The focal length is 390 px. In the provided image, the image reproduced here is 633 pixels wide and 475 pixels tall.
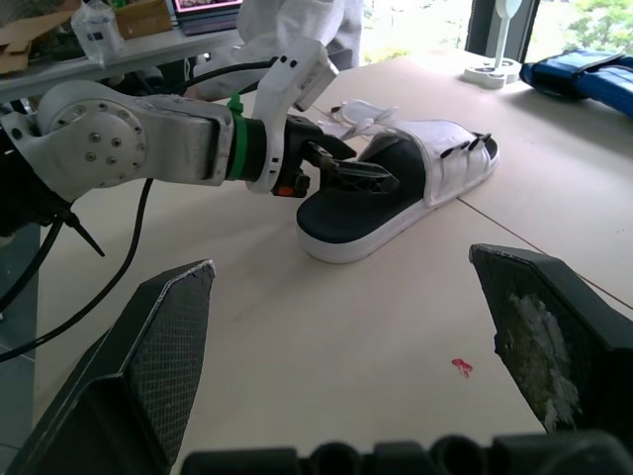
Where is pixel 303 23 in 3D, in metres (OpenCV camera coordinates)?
(-0.030, -0.462, 0.807)

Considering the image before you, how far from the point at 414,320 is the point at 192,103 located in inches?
8.63

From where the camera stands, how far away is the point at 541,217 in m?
0.351

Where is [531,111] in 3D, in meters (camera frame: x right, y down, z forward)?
(0.304, -0.183, 0.535)

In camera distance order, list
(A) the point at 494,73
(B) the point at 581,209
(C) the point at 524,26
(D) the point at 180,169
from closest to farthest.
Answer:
(D) the point at 180,169
(B) the point at 581,209
(A) the point at 494,73
(C) the point at 524,26

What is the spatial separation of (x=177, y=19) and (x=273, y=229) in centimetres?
93.6

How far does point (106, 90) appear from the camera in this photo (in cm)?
22.8

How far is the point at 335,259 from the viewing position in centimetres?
31.4

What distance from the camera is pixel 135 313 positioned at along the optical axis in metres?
0.070

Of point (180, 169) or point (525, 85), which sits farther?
point (525, 85)

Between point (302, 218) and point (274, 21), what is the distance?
67.6 cm

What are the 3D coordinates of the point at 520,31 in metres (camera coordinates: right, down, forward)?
(0.491, -0.505, 0.907)

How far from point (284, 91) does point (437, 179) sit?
159mm

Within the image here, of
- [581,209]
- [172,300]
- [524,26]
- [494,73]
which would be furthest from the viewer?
[524,26]

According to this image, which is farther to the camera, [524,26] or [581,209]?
[524,26]

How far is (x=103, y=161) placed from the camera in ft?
0.753

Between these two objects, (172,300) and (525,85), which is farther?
(525,85)

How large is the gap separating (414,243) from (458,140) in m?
0.112

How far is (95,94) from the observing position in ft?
0.723

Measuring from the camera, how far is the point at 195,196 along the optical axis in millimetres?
404

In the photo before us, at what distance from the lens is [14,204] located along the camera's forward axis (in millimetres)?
219

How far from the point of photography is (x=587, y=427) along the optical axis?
0.062 meters

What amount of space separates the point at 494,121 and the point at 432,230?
0.880 ft
